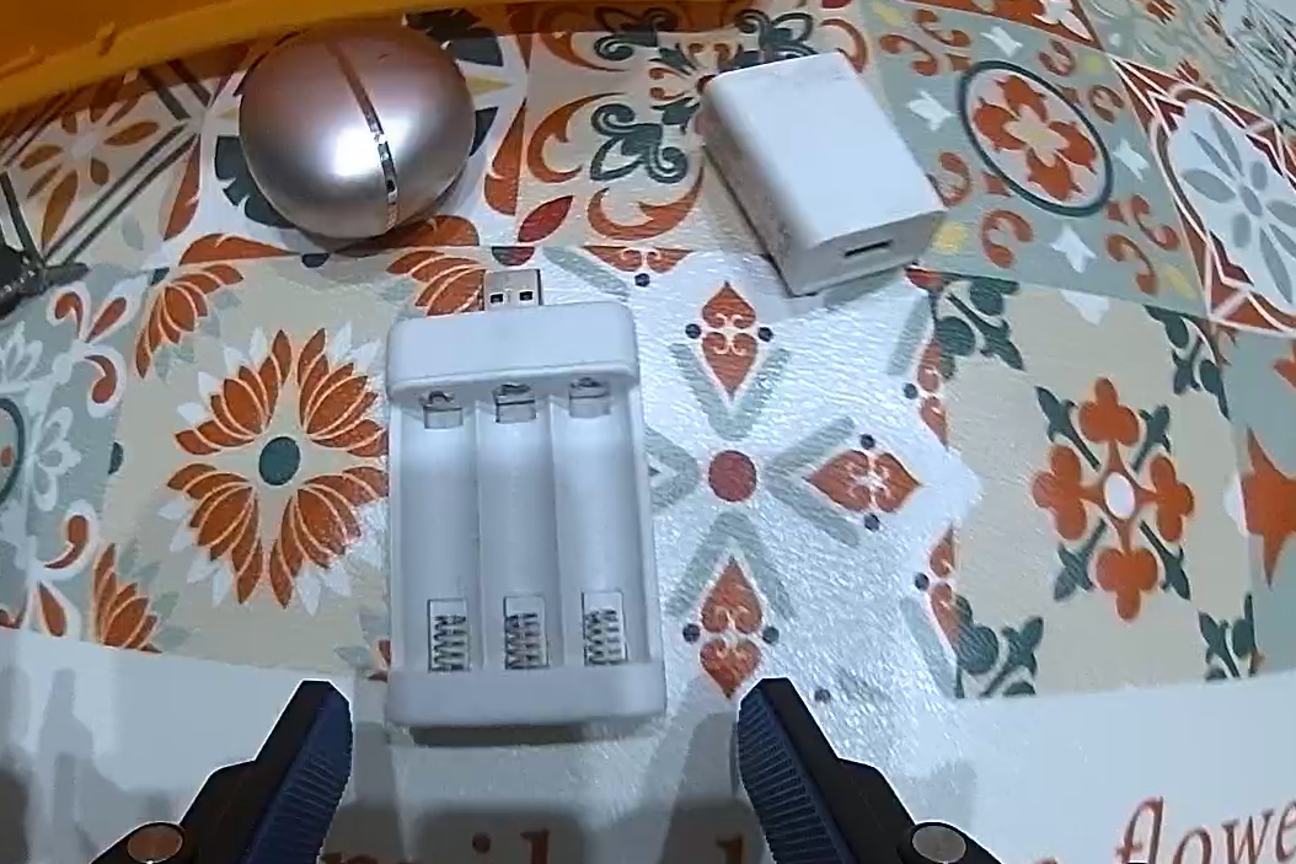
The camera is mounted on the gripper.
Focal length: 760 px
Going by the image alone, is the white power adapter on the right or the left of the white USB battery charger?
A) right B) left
A)
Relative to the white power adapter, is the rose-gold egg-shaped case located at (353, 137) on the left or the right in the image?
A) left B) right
A)
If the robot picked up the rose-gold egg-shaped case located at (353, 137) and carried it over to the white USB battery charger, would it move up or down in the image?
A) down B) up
A)
